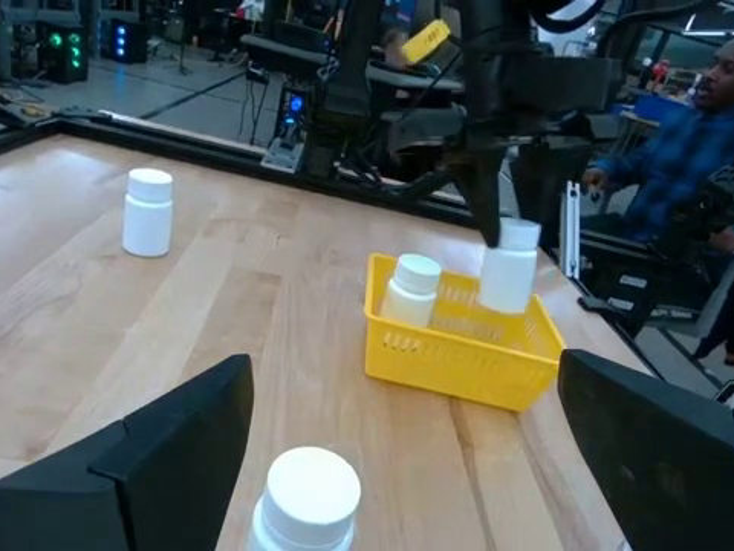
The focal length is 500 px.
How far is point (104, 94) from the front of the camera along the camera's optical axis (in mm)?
2835

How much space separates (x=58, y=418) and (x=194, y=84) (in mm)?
3571

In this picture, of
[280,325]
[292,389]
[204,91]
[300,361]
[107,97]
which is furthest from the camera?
[204,91]

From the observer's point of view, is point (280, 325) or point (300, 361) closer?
point (300, 361)

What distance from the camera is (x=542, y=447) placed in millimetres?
335

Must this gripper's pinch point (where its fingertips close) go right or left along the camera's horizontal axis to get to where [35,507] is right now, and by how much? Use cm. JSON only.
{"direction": "left", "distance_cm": 3.9}

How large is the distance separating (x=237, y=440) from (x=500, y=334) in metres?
0.365

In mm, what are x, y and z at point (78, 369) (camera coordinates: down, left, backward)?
(57, 173, -292)

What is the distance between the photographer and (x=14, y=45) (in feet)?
9.285

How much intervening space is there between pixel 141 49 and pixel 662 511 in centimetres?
407.1

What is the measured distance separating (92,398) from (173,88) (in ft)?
11.468

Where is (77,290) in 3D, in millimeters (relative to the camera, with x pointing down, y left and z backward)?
(11, 213, -359)

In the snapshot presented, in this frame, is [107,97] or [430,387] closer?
[430,387]

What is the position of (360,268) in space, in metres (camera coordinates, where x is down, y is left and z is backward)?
(-0.007, 0.007, -0.505)

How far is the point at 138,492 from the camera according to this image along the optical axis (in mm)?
61

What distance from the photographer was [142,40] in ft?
11.194

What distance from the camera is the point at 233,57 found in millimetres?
3659

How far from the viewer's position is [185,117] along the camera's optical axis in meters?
2.745

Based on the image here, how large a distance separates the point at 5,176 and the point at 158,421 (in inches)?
21.73

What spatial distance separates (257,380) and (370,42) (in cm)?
47.9

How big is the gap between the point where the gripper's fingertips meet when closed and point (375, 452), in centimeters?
20.5

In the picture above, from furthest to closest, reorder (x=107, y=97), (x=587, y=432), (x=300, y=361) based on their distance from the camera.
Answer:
(x=107, y=97) > (x=300, y=361) > (x=587, y=432)

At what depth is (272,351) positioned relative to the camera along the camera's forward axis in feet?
1.164

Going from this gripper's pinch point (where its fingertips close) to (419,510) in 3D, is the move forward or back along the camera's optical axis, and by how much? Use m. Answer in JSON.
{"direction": "forward", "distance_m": 0.157}

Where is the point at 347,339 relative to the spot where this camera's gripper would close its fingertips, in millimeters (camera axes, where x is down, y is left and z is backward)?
(30, 23, -282)

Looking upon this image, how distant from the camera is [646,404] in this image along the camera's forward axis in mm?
79

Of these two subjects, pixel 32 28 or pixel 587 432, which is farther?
pixel 32 28
